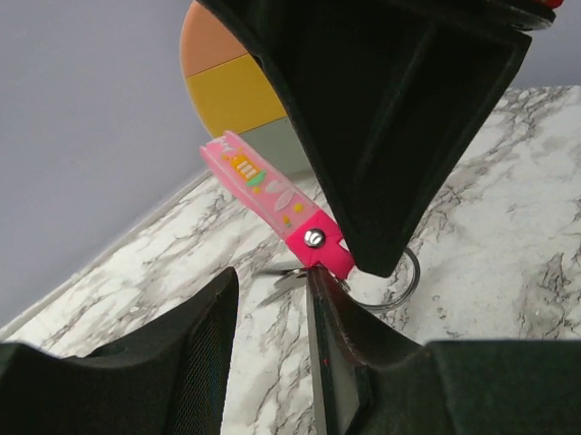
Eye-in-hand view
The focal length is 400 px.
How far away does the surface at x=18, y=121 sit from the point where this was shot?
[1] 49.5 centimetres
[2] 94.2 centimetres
1
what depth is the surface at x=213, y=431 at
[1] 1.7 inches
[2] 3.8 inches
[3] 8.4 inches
2
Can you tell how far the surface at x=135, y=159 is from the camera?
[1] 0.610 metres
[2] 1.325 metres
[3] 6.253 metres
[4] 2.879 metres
1
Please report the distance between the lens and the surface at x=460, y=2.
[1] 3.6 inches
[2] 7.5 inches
1
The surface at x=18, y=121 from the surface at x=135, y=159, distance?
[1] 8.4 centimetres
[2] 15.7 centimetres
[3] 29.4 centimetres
2
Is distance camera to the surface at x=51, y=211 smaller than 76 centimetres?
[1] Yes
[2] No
1
